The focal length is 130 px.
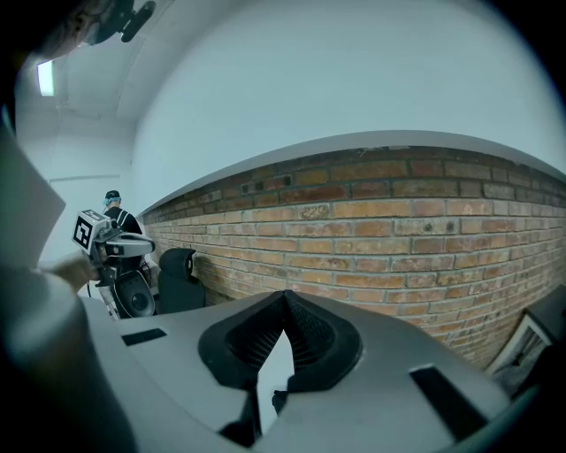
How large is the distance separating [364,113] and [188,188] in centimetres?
77.7

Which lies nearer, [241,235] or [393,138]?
[393,138]

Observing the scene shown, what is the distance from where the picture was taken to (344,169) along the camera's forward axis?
0.373 meters

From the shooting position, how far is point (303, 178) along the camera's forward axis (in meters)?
0.432

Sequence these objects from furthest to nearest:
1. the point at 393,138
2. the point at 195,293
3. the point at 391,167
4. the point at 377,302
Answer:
the point at 195,293 → the point at 377,302 → the point at 391,167 → the point at 393,138

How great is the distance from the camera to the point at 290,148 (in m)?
0.306

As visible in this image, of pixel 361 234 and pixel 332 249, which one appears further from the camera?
pixel 332 249

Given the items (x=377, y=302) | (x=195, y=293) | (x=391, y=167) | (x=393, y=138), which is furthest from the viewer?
(x=195, y=293)

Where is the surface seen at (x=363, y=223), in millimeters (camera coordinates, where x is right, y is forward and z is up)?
(236, 375, 12)

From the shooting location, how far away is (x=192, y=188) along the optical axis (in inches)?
24.18

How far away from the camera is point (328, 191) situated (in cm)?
40.6

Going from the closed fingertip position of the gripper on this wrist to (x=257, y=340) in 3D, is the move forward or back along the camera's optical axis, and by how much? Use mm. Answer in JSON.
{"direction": "back", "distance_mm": 41}

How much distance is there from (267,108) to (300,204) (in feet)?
1.026

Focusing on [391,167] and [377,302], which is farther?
[377,302]

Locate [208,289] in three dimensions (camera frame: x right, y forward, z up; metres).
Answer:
(-0.547, 0.818, -0.442)

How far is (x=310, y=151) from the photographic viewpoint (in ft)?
1.108

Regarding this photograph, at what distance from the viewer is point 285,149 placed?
1.013 ft

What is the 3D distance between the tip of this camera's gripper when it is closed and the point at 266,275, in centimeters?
48.8

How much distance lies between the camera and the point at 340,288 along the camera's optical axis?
43.0cm

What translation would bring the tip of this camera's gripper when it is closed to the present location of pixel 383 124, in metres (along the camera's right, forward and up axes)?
(0.208, 0.090, 0.265)

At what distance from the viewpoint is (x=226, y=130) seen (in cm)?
36.5

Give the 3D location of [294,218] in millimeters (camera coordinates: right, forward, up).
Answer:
(30, 471, 29)

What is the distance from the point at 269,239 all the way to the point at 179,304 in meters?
0.665

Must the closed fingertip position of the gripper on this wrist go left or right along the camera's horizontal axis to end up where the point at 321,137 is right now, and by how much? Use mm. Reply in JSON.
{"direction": "right", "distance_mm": 86}

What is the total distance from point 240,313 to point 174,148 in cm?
89.0

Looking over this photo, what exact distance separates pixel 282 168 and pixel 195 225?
2.182 feet

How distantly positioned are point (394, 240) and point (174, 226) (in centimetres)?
138.6
